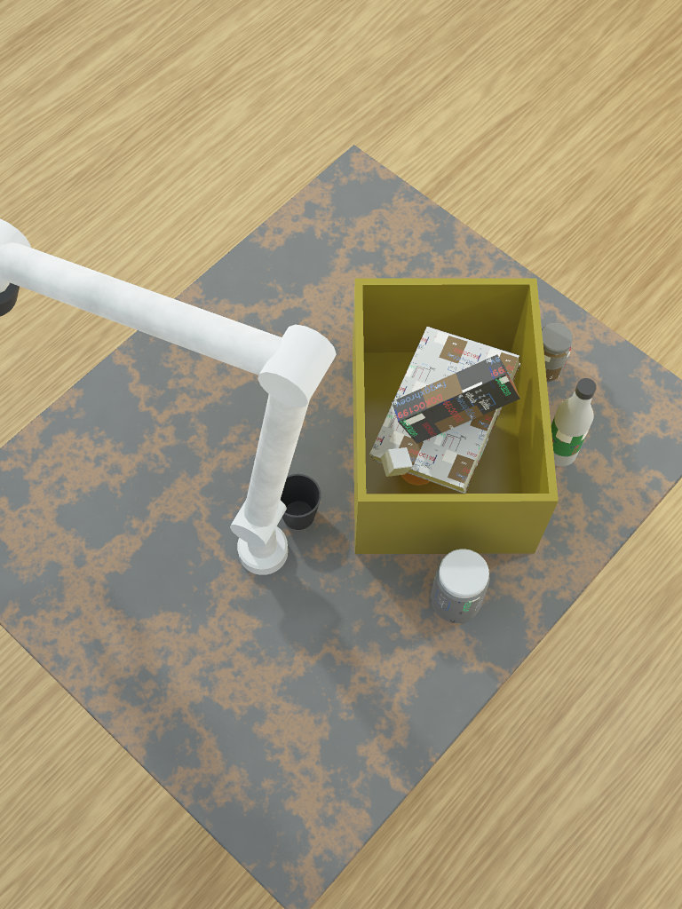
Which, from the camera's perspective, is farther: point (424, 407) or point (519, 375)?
point (519, 375)

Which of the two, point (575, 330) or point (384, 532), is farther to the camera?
point (575, 330)

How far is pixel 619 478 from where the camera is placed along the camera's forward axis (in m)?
1.972

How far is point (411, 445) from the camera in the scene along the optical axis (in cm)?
183.0

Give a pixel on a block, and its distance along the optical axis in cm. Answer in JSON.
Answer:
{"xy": [396, 462], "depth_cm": 178.3}

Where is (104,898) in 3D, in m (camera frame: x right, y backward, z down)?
(-0.524, -2.534, 0.985)

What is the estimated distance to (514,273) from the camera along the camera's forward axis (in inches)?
84.78

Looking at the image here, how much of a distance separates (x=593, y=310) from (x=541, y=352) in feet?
4.806

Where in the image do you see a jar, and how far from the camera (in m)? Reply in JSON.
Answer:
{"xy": [556, 349], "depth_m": 1.958}

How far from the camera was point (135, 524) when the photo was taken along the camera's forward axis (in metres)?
1.927

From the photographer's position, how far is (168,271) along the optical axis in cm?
325.9

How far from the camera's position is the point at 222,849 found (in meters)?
2.580

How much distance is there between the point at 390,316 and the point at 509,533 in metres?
0.430

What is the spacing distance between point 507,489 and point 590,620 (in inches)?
38.93

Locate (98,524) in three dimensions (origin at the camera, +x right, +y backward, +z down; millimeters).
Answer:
(-409, -1926, 117)

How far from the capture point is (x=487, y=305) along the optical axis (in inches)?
76.21

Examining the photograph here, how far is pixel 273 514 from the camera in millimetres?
1703

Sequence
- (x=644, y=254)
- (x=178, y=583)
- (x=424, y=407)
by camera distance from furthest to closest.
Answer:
(x=644, y=254) > (x=178, y=583) > (x=424, y=407)

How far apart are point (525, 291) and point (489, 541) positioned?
419 mm
